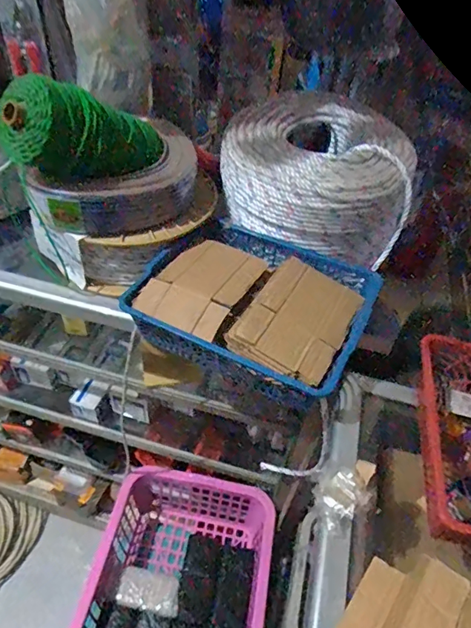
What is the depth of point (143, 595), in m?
0.864
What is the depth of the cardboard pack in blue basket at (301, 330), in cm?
61.1
